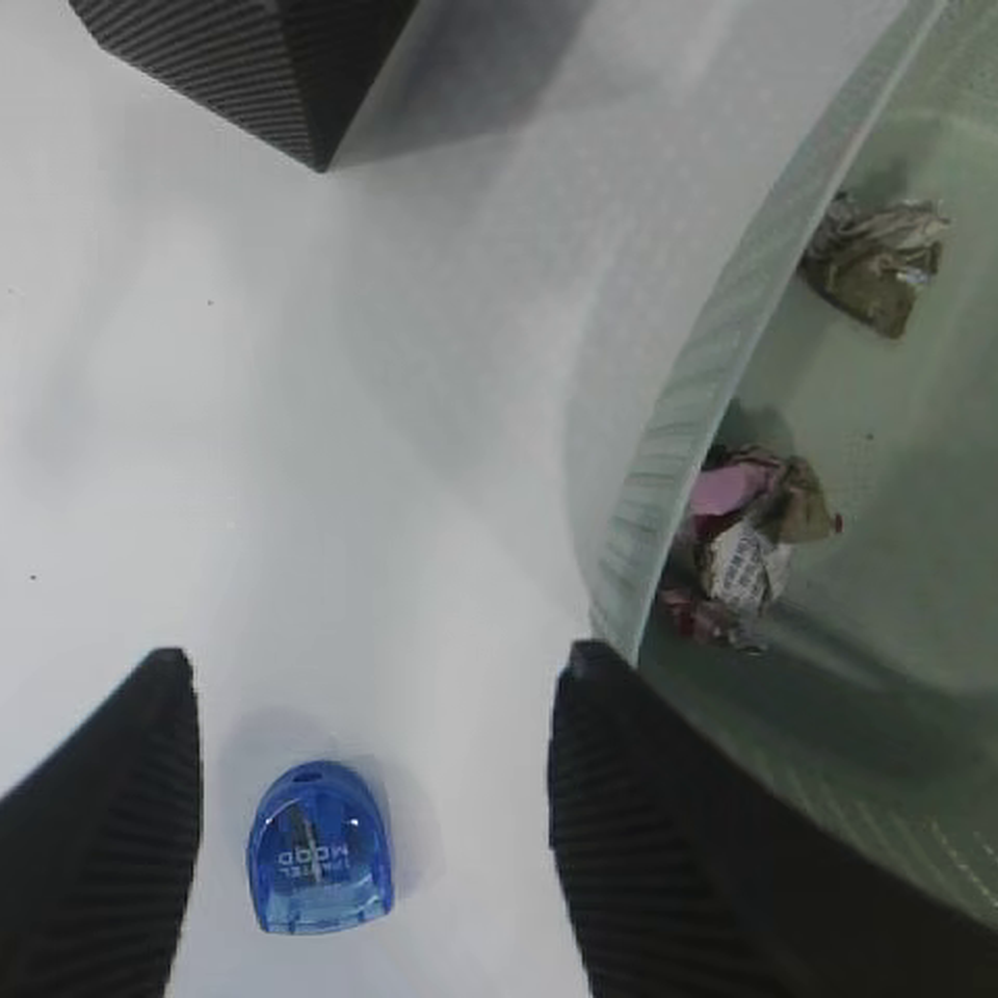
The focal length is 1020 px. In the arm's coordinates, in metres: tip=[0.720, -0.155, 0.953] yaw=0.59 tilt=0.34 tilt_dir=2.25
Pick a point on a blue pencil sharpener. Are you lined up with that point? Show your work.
Blue pencil sharpener: pixel (321, 857)
Where the gripper would land: (374, 500)
Error right in the image ~ -0.013 m
Error up in the image ~ -0.090 m
Image right, in the arm's axes = (cos(yaw), sin(yaw)) = (cos(0.59), sin(0.59)) = (0.831, 0.556)
Image up, in the arm's axes = (-sin(yaw), cos(yaw)) = (-0.556, 0.831)
Move = error right * image right + error up * image up = -0.013 * (0.831, 0.556) + (-0.090) * (-0.556, 0.831) = (0.039, -0.082) m
New position = tip + move = (0.720, -0.155) + (0.039, -0.082) = (0.759, -0.237) m
Distance to move = sqrt(0.039**2 + (-0.082)**2) = 0.091 m
Lined up (within 0.02 m)? 0.091 >= 0.02, so no
